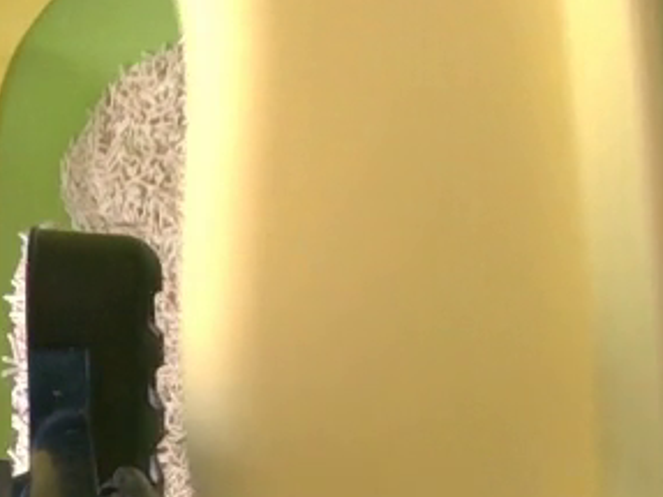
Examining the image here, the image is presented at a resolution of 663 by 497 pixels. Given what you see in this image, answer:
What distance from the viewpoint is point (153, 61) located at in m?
0.37

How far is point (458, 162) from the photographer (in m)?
0.16

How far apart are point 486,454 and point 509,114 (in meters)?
0.05

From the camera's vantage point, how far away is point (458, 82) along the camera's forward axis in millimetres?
166

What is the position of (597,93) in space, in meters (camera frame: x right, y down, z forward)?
(0.039, -0.023, 0.174)

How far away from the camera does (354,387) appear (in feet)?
0.48

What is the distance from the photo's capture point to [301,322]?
145 mm

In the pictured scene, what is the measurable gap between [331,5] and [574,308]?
5.9 cm

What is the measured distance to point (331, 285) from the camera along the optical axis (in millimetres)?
148

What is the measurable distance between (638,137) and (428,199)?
3.3 centimetres

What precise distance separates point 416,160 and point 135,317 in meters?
0.07

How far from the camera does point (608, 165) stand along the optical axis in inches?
6.73

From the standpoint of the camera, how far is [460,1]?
17.0 cm

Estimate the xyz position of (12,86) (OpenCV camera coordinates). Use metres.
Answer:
(-0.118, -0.062, 0.366)

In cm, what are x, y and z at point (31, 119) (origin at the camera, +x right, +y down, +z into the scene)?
(-11.5, -5.1, 37.7)

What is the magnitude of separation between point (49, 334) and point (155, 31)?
20.1 cm

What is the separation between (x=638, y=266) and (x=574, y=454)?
0.097ft

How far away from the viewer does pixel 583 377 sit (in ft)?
0.55
